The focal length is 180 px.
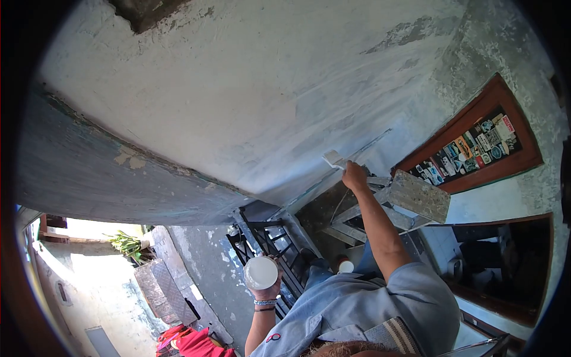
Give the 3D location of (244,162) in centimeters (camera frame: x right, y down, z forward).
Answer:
(-13.2, -4.5, 46.0)

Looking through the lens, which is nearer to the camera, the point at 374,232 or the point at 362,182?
the point at 374,232

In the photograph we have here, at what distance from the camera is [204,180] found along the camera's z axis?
1.250 feet

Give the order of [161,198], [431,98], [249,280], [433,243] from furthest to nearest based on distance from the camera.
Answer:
1. [433,243]
2. [431,98]
3. [249,280]
4. [161,198]

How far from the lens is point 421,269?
239 mm

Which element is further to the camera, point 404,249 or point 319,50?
point 404,249

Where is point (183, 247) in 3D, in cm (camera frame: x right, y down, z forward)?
(-149.9, 91.1, 199.2)

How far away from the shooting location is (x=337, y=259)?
75.15 inches

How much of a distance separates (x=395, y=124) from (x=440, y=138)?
0.393 meters

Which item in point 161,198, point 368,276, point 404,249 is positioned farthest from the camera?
point 368,276

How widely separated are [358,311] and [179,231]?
254.8 centimetres

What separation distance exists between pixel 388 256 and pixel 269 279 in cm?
29.4

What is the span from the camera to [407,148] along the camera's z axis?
1.221 meters

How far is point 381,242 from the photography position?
1.329ft

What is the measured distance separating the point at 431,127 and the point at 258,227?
3.747 ft

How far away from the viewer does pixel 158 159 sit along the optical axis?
0.229 m

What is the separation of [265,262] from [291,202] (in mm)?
883

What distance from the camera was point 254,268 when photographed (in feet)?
1.417

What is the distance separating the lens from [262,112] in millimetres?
338

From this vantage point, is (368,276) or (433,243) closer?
(368,276)

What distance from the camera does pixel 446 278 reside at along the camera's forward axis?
151.0 cm

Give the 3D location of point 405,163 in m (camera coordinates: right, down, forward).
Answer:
(0.931, -0.140, 1.352)

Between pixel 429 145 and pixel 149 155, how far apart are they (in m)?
1.379
